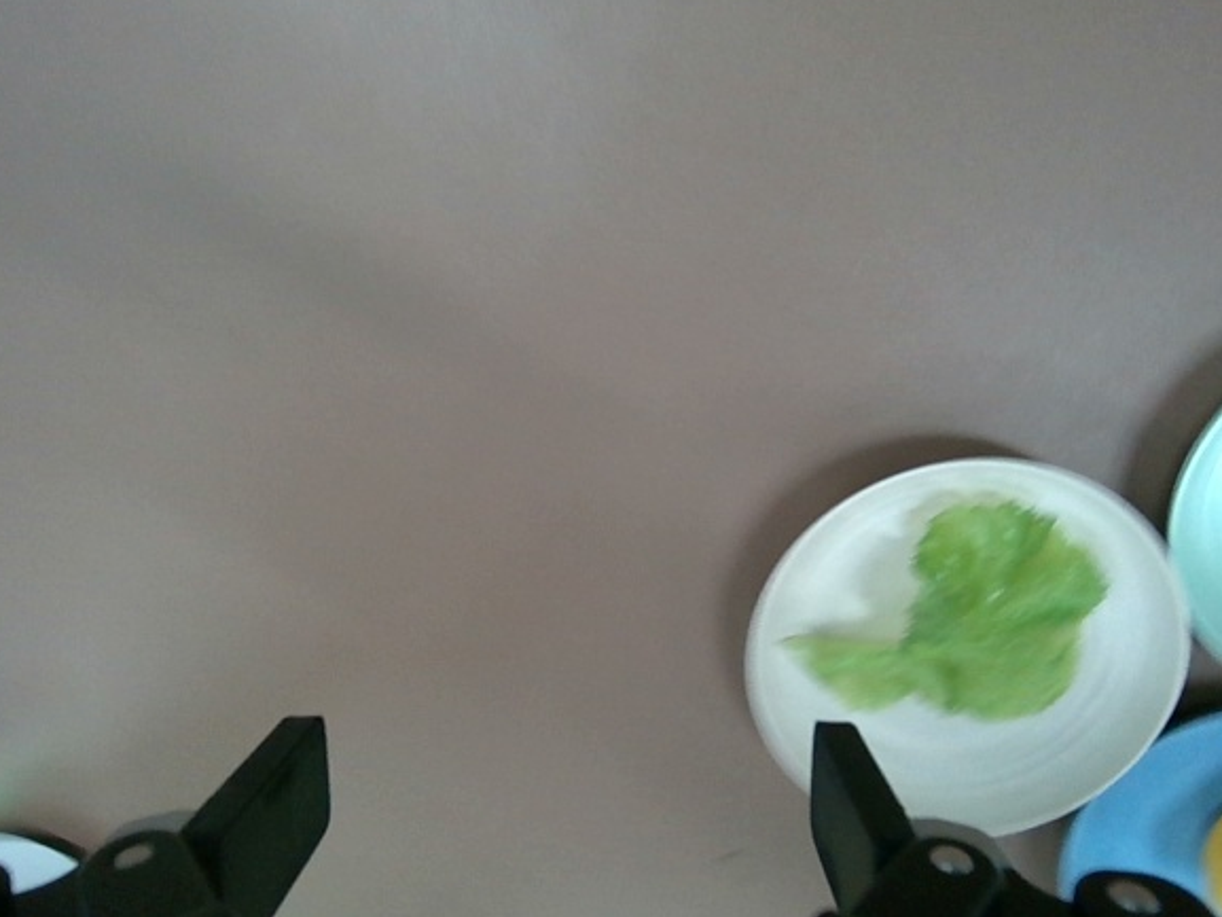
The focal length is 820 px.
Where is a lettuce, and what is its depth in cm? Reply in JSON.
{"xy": [987, 649], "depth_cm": 44.2}
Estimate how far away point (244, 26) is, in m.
0.41
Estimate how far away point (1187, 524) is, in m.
0.41
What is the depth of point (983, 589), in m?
0.43
